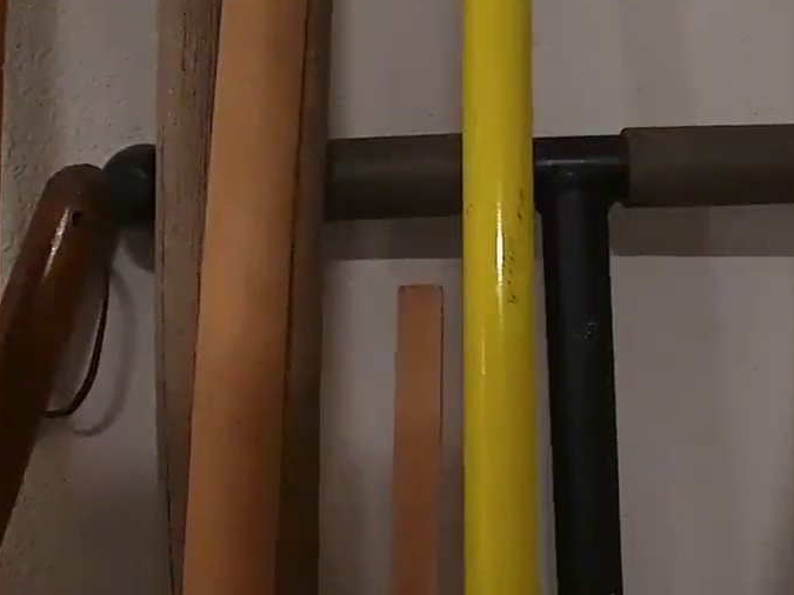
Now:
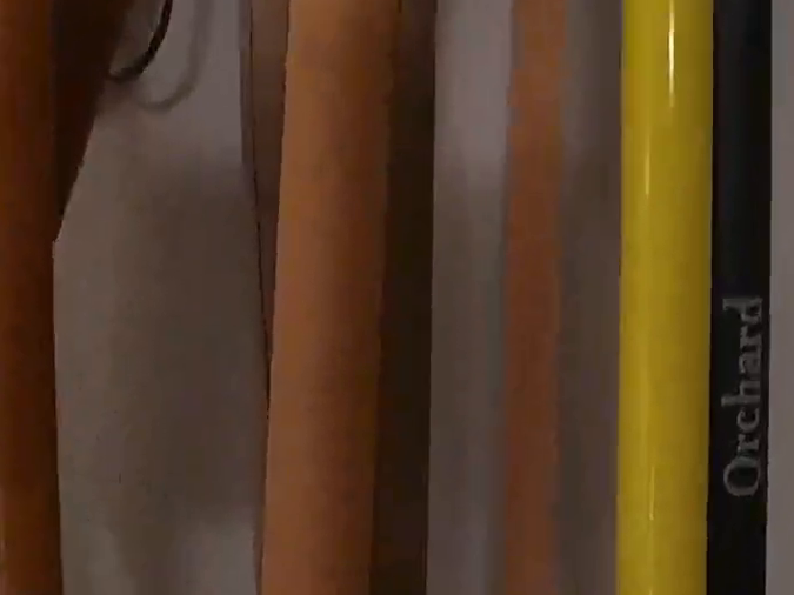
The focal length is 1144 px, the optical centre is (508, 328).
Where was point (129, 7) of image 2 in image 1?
[67, 351]
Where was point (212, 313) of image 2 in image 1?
out of view
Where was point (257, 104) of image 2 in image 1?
[173, 448]
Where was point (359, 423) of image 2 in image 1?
out of view
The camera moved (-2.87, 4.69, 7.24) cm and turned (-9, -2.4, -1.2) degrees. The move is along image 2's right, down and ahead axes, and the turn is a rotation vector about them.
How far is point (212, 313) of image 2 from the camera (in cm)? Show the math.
In image 1: out of view, so can't triangulate
Depth by eye ≈ 45.0 cm
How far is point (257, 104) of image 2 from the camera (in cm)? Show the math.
In image 1: (173, 448)
Lens distortion: small
Corrected for the turn = (173, 448) rotated by (9, 2.4, 1.2) degrees = (225, 261)
Disparity in y = 261 − 104 = 157 px
Pixels from centre = 261 − 328 = -67 px
Depth = (focal length × move down − pixels from centre × move ahead) ÷ disparity = (1144 × 4.69 − (-67) × 7.24) ÷ 157 = (5365.36 − (-485.08)) ÷ 157 = 5850.44 ÷ 157 = 37.3 cm
